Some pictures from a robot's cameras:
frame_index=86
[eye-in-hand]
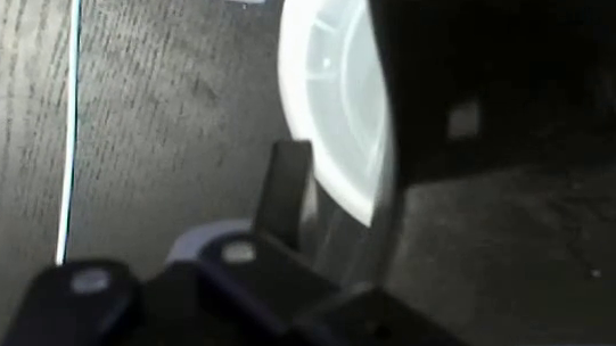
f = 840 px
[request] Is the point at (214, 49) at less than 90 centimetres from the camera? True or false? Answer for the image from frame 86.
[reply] true
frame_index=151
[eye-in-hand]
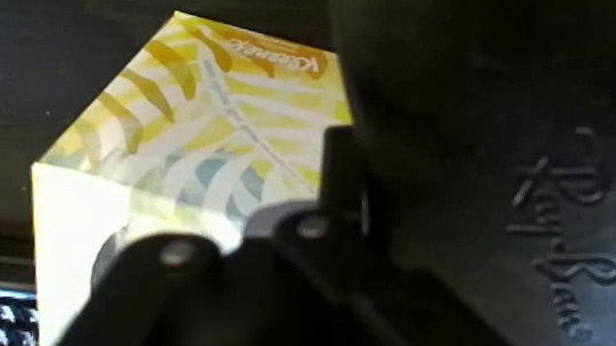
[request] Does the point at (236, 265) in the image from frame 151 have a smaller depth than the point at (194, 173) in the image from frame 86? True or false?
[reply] true
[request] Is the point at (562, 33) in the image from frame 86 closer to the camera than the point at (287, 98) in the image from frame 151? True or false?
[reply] true
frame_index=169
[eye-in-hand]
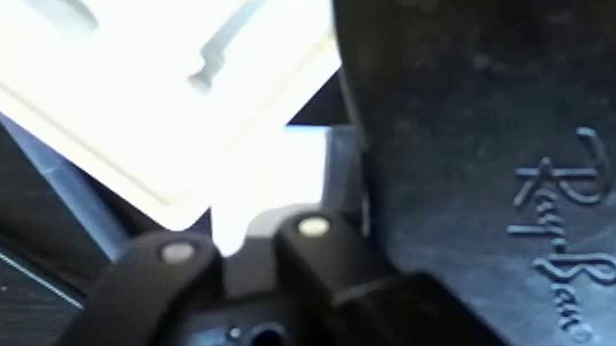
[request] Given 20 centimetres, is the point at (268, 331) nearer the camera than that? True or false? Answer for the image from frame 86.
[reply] true
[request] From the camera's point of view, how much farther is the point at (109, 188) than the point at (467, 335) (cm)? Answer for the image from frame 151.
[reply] 22.0 centimetres
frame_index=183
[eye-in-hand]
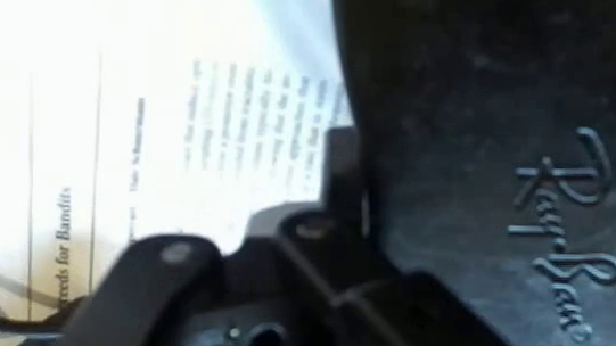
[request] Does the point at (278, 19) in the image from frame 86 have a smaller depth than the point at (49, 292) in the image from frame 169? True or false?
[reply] false
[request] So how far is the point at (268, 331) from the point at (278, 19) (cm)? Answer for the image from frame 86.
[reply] 32.5 centimetres
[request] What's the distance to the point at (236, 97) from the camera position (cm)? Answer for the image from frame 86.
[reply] 43.5 centimetres
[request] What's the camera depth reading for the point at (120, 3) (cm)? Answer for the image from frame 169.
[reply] 22.1 centimetres
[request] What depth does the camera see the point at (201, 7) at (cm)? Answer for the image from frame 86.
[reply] 41.4 centimetres
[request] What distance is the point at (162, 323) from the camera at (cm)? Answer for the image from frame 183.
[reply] 10.3 centimetres
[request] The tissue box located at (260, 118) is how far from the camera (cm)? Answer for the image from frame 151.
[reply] 35.1 centimetres
